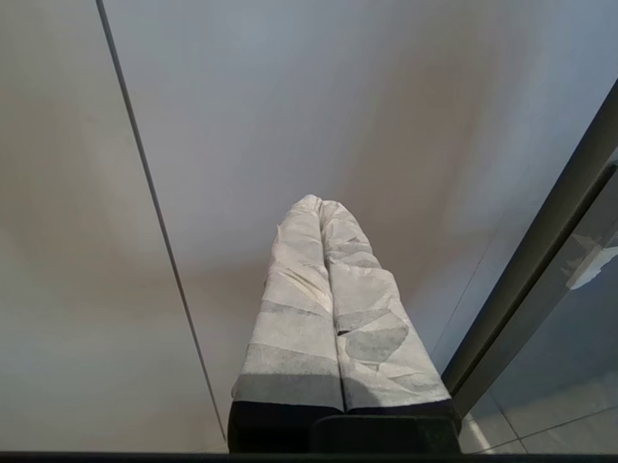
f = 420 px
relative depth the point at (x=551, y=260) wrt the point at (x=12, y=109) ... 401 mm
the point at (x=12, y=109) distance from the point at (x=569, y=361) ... 1064 mm
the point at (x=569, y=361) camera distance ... 924 mm
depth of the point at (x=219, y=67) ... 337 mm
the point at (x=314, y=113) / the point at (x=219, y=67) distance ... 102 mm
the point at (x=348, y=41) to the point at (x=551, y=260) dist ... 540 mm
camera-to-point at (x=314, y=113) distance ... 399 mm
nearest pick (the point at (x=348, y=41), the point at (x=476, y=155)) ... the point at (x=348, y=41)
